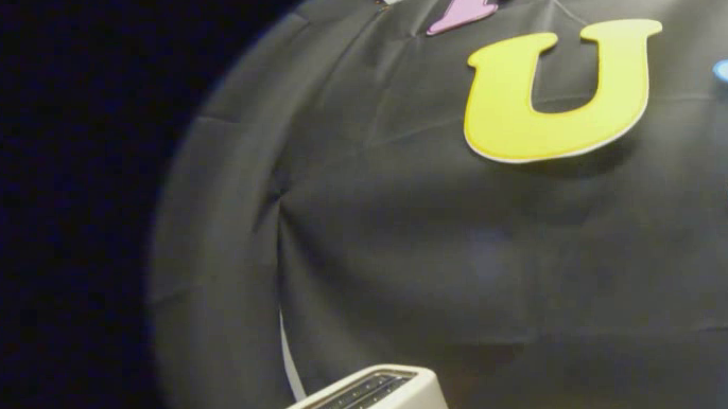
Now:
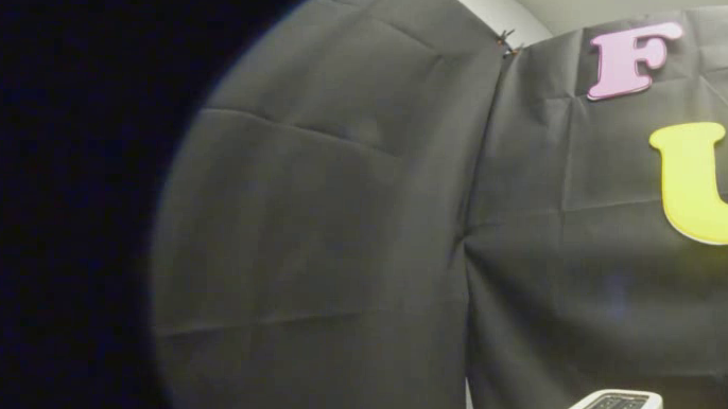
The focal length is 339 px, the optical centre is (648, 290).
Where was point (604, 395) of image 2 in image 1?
[373, 373]
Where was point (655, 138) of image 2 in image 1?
[475, 56]
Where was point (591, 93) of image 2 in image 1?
[431, 29]
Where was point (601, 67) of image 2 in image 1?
[452, 4]
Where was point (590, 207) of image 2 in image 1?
[391, 140]
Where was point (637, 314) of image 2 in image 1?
[427, 266]
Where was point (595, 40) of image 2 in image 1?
out of view
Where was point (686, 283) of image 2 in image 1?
[481, 220]
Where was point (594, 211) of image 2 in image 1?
[393, 144]
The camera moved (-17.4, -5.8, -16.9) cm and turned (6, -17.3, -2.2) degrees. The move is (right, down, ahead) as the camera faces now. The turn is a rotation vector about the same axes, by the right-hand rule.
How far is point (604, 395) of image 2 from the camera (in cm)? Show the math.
Same point in image 1: (373, 373)
Lens distortion: too large to triangulate
Depth: about 52.8 cm
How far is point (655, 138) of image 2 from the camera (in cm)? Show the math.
Same point in image 1: (475, 56)
Lens distortion: too large to triangulate
Depth: about 72.2 cm
